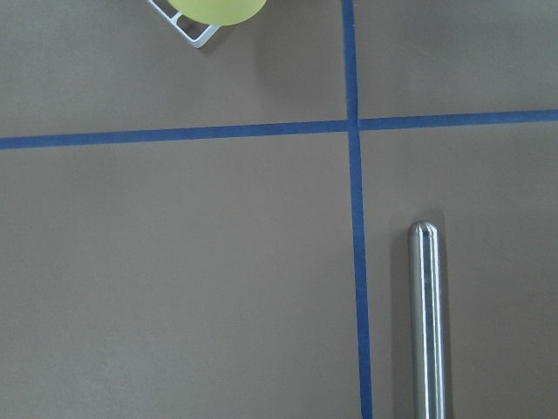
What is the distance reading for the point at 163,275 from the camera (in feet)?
1.146

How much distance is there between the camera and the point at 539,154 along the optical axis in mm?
343

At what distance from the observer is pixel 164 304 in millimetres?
350

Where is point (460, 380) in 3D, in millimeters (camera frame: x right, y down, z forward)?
(156, 144, 347)

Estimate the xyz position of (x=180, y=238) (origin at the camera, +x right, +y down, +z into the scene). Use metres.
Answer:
(-0.085, 0.023, 0.348)

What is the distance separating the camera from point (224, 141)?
1.136 ft

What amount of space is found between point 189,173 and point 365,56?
0.179 metres

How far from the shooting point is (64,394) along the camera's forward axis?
0.353 m

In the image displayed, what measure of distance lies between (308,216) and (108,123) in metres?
0.189

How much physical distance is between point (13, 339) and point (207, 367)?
171mm

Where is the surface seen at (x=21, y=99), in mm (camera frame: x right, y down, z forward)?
(-222, -96, 348)

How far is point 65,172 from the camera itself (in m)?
0.349

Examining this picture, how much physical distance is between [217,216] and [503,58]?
0.910 feet

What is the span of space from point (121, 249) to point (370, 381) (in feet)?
0.796

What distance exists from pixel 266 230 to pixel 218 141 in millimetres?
86

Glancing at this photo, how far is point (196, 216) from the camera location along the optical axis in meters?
0.348

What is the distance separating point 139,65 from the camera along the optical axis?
0.346 metres

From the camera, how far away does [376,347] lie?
34.8 cm
